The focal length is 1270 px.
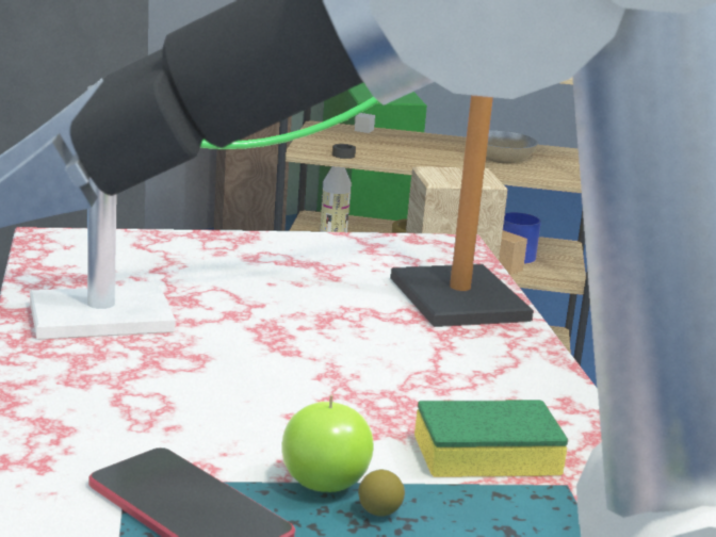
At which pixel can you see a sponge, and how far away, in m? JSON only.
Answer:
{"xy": [490, 438], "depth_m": 0.948}

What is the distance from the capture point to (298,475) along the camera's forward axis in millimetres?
897

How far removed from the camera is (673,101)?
1.663ft

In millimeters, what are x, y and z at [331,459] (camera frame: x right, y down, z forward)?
(-18, 133, 885)

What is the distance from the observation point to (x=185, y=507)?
0.867 meters

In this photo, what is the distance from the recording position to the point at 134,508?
0.862m

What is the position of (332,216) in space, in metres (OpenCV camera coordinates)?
(-0.054, -0.111, 2.720)

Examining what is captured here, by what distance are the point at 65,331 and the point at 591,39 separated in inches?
29.14

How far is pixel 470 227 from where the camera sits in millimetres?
1249

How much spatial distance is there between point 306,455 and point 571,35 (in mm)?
470

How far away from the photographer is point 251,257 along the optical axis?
4.457 feet

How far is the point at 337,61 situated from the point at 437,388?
601mm

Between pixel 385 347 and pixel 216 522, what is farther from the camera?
pixel 385 347

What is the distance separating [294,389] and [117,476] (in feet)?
0.699

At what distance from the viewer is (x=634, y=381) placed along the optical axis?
1.839 ft

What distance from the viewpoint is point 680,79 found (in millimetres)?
504

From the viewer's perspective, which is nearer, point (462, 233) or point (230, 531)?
point (230, 531)

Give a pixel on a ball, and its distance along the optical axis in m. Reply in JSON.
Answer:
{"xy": [381, 492], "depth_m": 0.875}

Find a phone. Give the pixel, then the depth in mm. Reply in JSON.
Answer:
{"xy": [183, 499], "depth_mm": 877}
